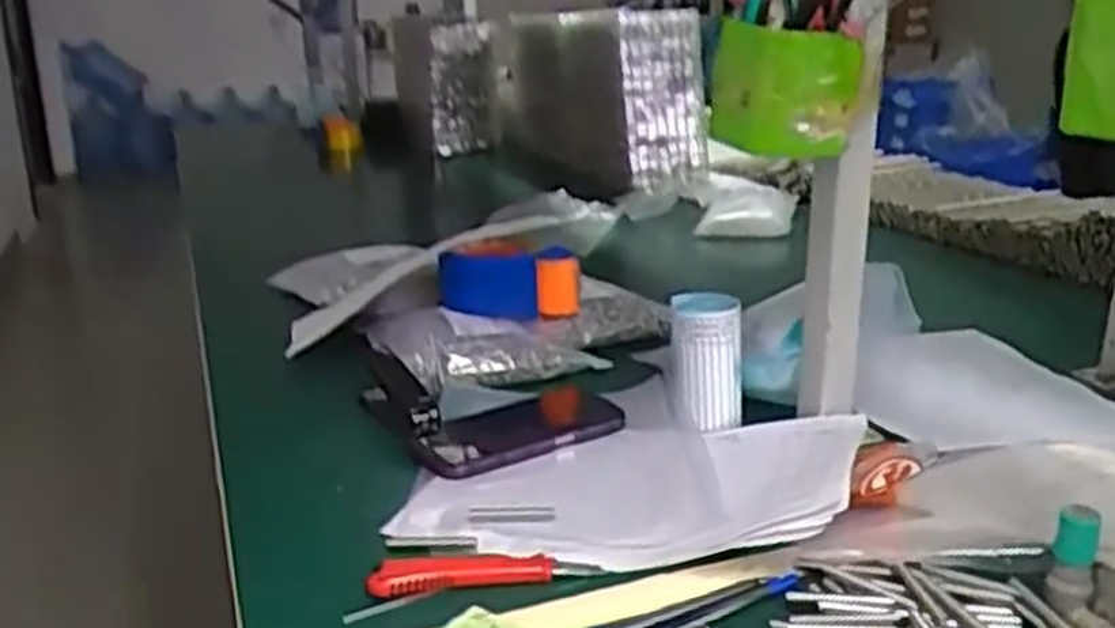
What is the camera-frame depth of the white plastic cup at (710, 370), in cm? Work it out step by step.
Edges: (705, 291), (706, 432)
True size parallel to the image plane ≈ 11.2 cm
Size in the image = √((706 − 705)² + (432 − 291)²) = 141 px
Focal length ≈ 1030 px
Distance from the camera = focal length × true size ÷ size in the image = 1030 × 11.2 ÷ 141 = 81.8 cm
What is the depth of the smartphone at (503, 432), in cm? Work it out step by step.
Edges: (418, 463), (613, 403)
True size parallel to the image plane ≈ 16.5 cm
Size in the image = √((613 − 418)² + (463 − 403)²) = 204 px
Distance from the camera = focal length × true size ÷ size in the image = 1030 × 16.5 ÷ 204 = 83.3 cm
